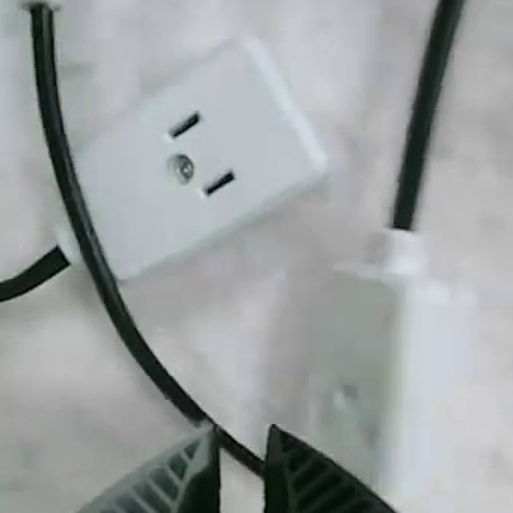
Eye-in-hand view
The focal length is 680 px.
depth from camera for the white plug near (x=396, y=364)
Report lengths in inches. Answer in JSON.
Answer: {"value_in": 5.2}
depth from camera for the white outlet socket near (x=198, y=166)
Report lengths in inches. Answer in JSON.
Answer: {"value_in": 4.5}
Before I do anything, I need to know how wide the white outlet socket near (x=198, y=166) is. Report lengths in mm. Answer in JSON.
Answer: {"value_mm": 25}
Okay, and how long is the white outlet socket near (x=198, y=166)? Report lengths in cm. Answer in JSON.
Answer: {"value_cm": 4.1}
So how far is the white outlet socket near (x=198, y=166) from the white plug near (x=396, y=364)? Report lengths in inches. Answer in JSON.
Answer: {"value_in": 2.1}
